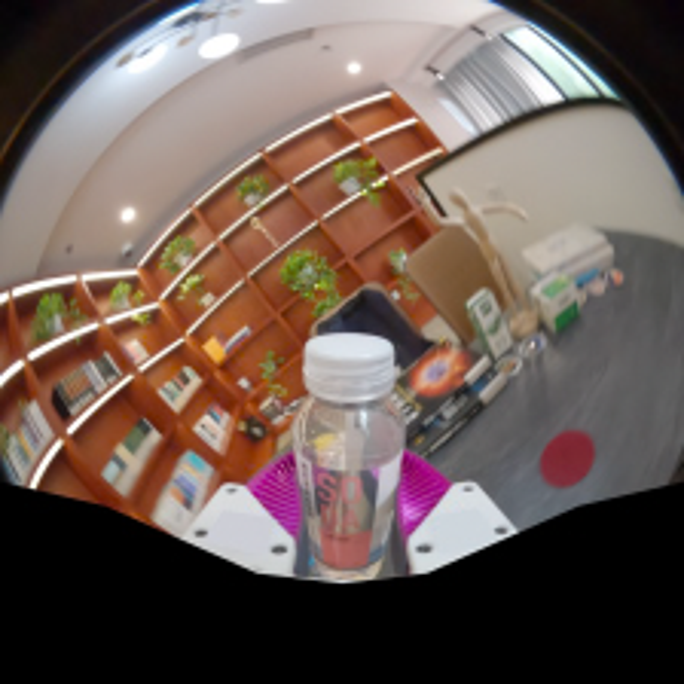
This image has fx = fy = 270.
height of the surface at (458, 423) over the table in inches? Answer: 0.7
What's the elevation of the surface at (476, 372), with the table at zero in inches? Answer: 1.6
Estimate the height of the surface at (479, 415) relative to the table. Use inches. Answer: 0.0
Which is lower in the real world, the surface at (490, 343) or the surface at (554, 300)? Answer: surface at (490, 343)
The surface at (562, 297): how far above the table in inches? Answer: 2.5
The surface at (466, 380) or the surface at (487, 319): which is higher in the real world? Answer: surface at (487, 319)
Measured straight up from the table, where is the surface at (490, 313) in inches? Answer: 3.7
